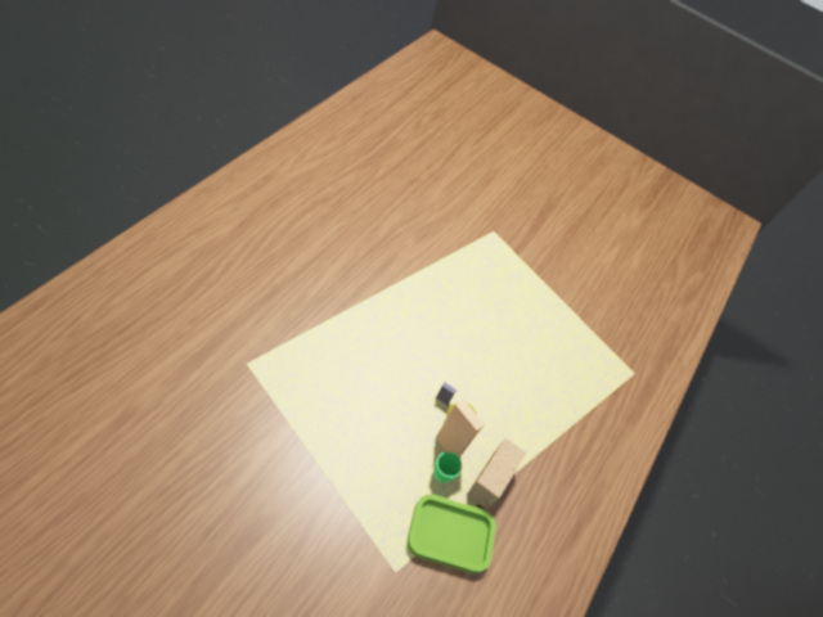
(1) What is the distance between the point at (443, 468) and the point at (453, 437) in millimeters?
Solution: 65
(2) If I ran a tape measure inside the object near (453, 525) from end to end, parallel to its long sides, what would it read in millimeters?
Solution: 121
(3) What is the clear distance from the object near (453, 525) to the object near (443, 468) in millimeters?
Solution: 27
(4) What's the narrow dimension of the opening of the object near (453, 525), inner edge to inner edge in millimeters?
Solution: 82
